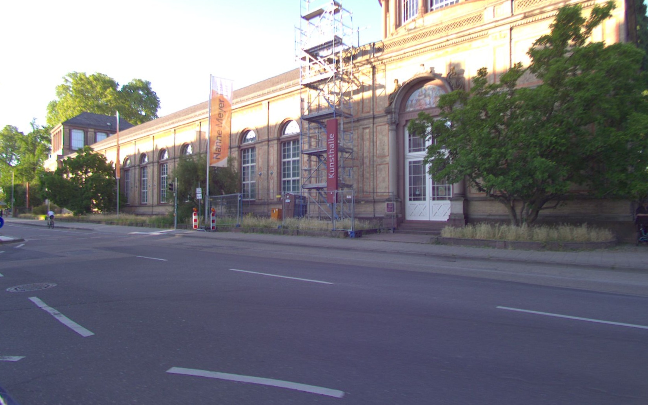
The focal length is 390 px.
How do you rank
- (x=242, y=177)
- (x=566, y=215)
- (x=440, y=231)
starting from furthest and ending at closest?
(x=242, y=177), (x=440, y=231), (x=566, y=215)

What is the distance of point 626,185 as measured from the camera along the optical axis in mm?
13423

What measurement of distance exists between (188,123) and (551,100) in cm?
3148

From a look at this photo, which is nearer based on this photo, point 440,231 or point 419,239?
point 419,239

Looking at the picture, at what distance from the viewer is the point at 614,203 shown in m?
15.6

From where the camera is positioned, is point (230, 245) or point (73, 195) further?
point (73, 195)

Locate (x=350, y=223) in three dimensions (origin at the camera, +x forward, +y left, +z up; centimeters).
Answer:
(2012, -135, -105)

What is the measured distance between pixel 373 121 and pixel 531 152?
1054 centimetres

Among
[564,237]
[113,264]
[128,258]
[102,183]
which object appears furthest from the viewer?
[102,183]

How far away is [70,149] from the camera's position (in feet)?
222

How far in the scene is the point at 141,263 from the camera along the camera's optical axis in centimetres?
1116

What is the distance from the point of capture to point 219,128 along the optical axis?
2612 cm

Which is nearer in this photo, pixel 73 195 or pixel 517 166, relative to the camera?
pixel 517 166

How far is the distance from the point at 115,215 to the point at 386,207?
1401 inches

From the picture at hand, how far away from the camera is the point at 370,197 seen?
22487 mm

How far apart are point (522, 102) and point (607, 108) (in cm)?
249

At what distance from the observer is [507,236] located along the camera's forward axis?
47.3 ft

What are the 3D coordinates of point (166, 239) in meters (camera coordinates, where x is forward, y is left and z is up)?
(22.46, 9.23, -2.11)

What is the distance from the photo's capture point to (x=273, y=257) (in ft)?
43.1

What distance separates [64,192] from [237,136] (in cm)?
2378

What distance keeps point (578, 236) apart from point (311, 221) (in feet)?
37.9

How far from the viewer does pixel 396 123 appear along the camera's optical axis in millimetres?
21297

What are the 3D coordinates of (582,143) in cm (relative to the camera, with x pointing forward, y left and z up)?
(1404, -898, 200)
